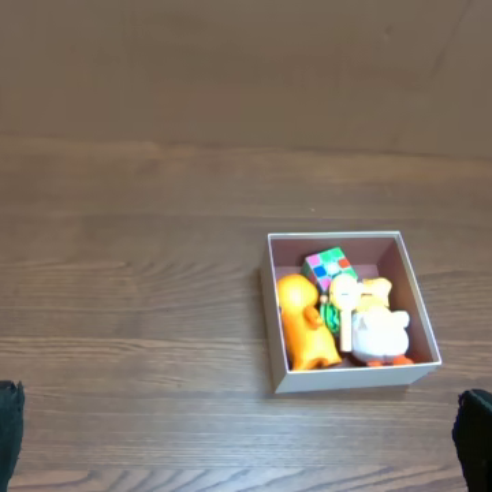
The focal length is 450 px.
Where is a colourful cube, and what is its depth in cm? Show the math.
Pixel: (327, 264)
Edges: (307, 278), (347, 260)
Size in the image = √((347 - 307)² + (278 - 260)²) = 44 px
True size ≈ 6.4 cm
Depth = focal length · true size / size in the image = 450 · 6.4 / 44 = 65.5 cm
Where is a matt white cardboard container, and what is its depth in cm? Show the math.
Pixel: (375, 252)
Edges: (346, 232), (355, 387)
Size in the image = √((355 - 346)² + (387 - 232)²) = 155 px
True size ≈ 20.7 cm
Depth = focal length · true size / size in the image = 450 · 20.7 / 155 = 60.1 cm
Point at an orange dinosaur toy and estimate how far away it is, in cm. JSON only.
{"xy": [309, 336], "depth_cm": 56.1}
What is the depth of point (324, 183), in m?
0.78
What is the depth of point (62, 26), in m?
0.61
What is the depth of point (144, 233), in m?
0.69
